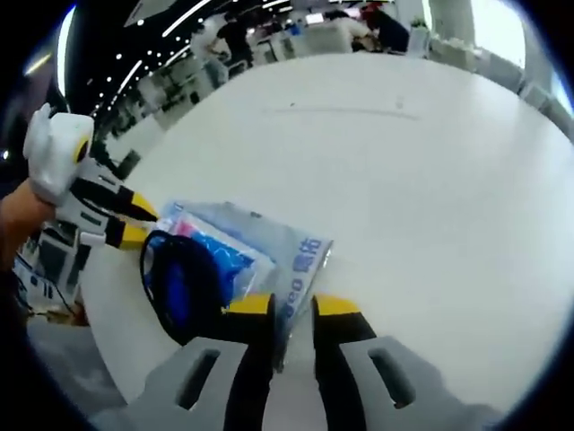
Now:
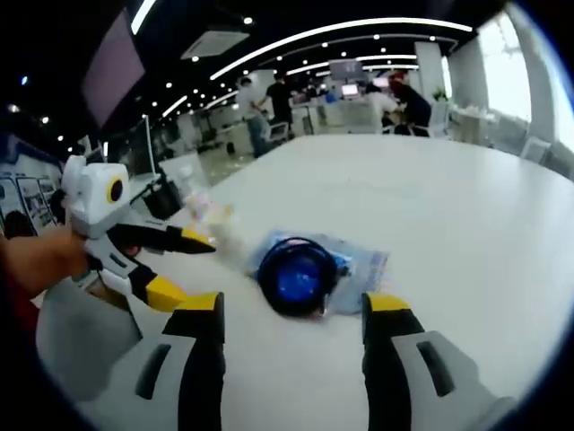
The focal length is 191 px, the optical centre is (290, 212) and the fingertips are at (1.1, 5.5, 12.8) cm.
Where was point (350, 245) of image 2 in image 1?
[271, 223]
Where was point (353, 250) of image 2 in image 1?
[277, 233]
